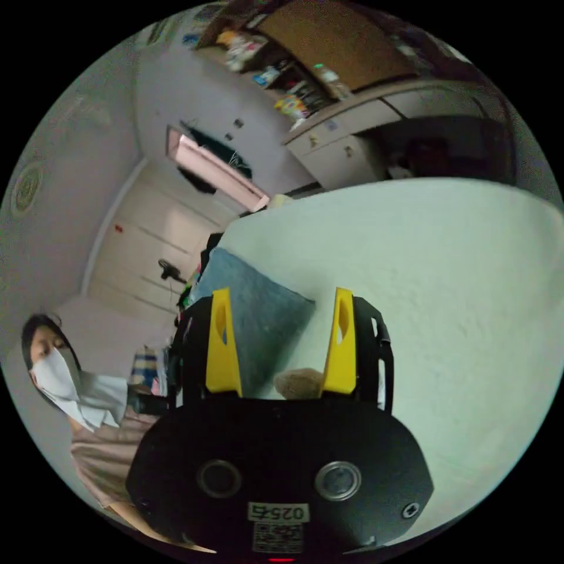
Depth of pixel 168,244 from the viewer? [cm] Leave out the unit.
298.1
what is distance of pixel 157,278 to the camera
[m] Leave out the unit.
2.970
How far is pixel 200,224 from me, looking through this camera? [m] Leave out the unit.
3.272
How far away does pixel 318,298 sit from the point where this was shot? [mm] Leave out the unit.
226
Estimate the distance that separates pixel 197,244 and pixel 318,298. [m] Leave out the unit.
3.818
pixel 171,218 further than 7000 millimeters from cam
no
